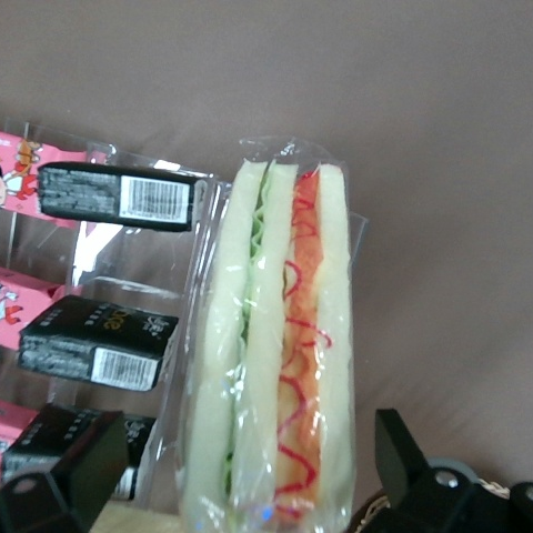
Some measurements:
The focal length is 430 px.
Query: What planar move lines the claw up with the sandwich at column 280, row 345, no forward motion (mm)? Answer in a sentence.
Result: Lining the jaws up with the sandwich at column 280, row 345 requires a translation of 9 mm right and 27 mm up.
